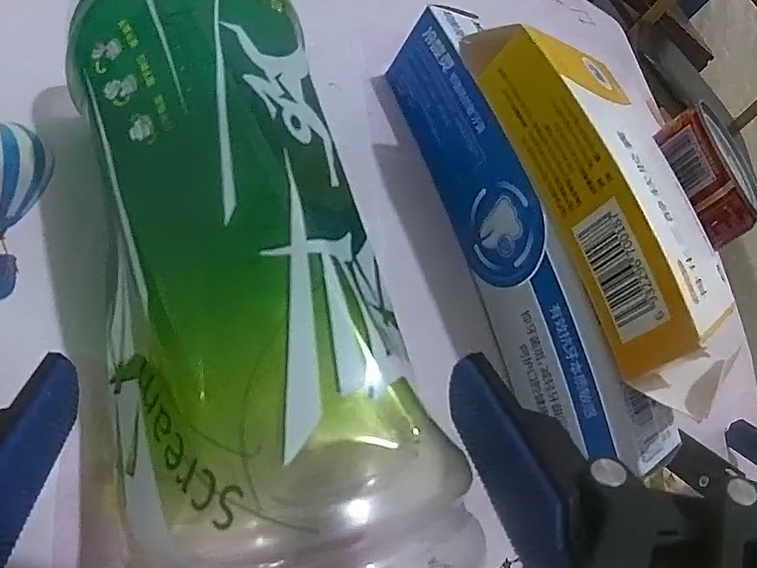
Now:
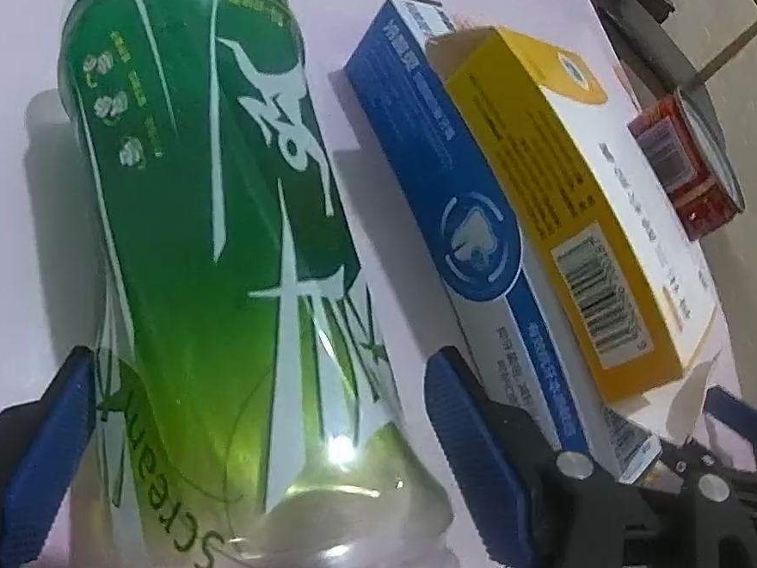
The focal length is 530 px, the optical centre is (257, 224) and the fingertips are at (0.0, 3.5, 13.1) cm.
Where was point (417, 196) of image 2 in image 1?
[451, 193]
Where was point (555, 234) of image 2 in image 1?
[575, 211]
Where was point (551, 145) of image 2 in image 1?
[572, 129]
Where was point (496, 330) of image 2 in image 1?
[520, 314]
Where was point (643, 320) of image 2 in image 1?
[660, 291]
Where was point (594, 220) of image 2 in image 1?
[612, 196]
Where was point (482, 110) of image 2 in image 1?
[509, 100]
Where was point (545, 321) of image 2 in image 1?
[567, 301]
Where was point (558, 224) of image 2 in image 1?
[579, 201]
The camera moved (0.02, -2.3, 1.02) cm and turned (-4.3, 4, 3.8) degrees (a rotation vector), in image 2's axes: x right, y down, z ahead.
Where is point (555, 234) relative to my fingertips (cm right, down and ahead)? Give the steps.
Match in image 1: (575, 211)
Lens distortion: significant, but it mostly cancels in the depth
With the camera's turn undone = (575, 211) rotated by (4.3, -4, -3.8) degrees = (526, 153)
Parallax in y = 153 - 234 = -81 px
Pixels from centre = 153 - 224 = -71 px
Depth = (focal length * move down - pixels from centre * move ahead) / parallax = (530 * (-2.3) - (-71) * 1.02) / (-81) = (-1219 - (-72.42)) / (-81) = -1146.58 / (-81) = 14.2 cm
Right of the camera: about 9.0 cm
Down from the camera: about 0.3 cm
Offset = (right, down, depth) - fingertips = (9.0, 0.3, 14.2) - (0.0, 3.5, 13.1) = (9.0, -3.2, 1.1) cm
If I closed now, would that point be between the fingertips? no
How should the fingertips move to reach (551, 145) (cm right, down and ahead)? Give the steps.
Match in image 1: (572, 129)
Lens distortion: too large to triangulate
Depth by eye: about 13.3 cm
Right of the camera: about 8.4 cm
Down from the camera: about -2.2 cm
Offset = (right, down, depth) - fingertips = (8.4, -2.2, 13.3) - (0.0, 3.5, 13.1) = (8.4, -5.7, 0.2) cm
If I closed now, would that point be between the fingertips? no
